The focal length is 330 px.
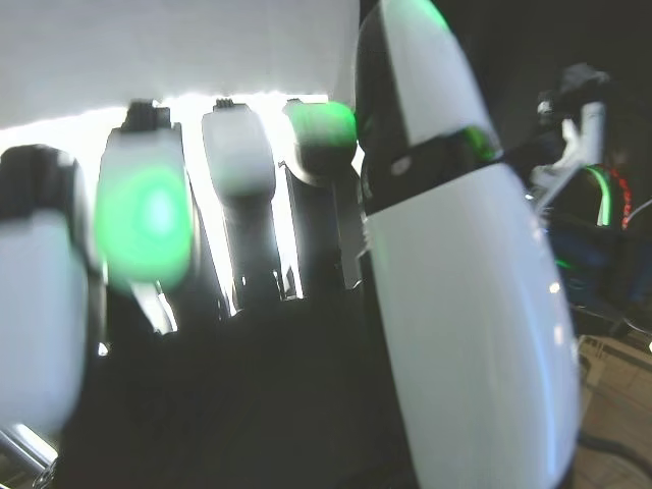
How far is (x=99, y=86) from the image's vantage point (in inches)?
14.19

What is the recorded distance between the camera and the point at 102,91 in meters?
0.36

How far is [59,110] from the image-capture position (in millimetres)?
345

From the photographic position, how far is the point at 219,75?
463mm

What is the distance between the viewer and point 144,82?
39.4cm

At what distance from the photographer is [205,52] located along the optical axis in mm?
428

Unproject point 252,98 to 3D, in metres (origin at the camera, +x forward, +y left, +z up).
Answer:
(0.524, 0.124, 0.268)

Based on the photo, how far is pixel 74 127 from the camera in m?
0.36

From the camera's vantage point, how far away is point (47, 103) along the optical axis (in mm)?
333

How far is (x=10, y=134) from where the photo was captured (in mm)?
324
